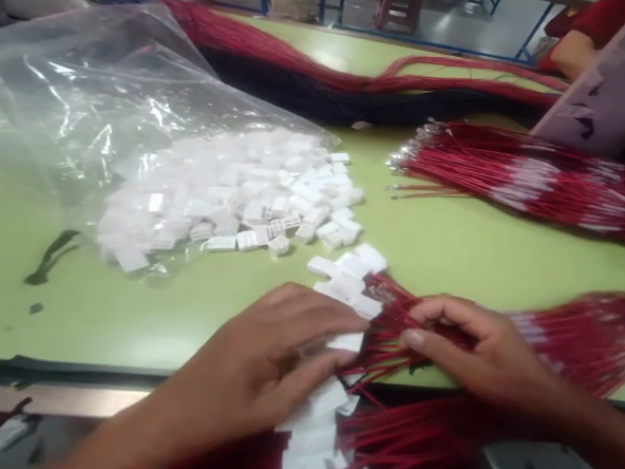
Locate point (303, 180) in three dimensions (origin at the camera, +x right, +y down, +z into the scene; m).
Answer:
(-0.010, -0.089, 0.417)

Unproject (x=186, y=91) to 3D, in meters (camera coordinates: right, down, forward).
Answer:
(-0.147, -0.226, 0.409)

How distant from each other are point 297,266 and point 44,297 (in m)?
0.220

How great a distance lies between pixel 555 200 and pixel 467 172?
0.125 meters

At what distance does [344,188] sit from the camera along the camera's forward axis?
43.0 cm

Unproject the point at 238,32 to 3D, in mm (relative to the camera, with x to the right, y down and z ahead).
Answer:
(-163, -581, 692)

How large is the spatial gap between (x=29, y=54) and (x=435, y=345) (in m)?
0.480

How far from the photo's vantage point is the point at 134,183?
43.0cm

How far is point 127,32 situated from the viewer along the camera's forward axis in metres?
0.390

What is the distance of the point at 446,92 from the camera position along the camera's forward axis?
564mm

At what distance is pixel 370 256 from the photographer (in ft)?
1.165

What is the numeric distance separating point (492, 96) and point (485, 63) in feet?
0.795

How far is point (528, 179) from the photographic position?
1.221 ft

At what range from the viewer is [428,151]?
17.86 inches

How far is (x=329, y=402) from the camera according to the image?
271mm

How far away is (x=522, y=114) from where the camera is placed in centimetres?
55.6

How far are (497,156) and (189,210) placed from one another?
0.423m
